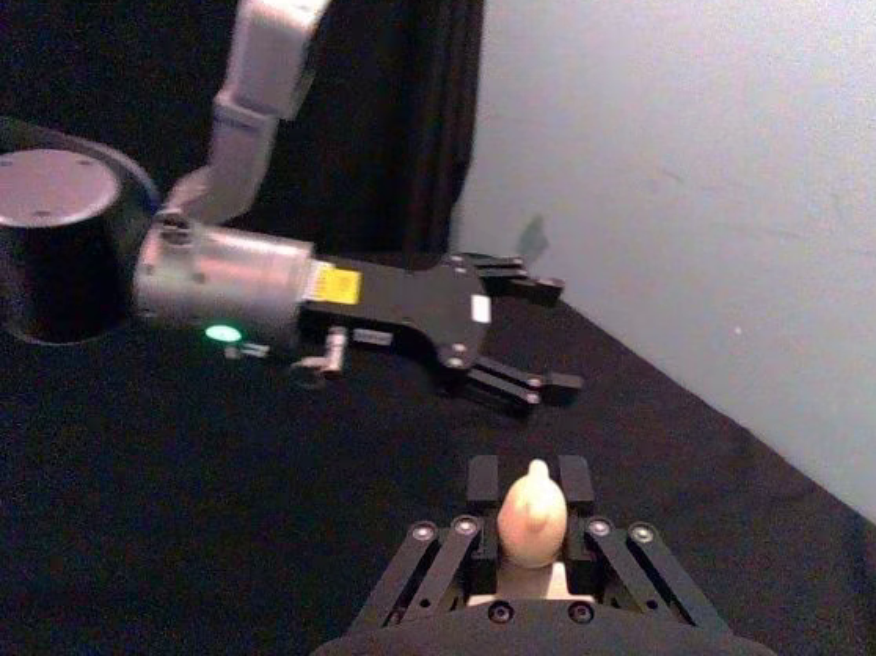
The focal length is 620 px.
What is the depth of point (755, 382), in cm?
52.1
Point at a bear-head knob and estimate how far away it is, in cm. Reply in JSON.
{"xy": [532, 509], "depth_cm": 13.7}
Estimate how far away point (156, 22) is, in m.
0.780
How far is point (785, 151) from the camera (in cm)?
49.0
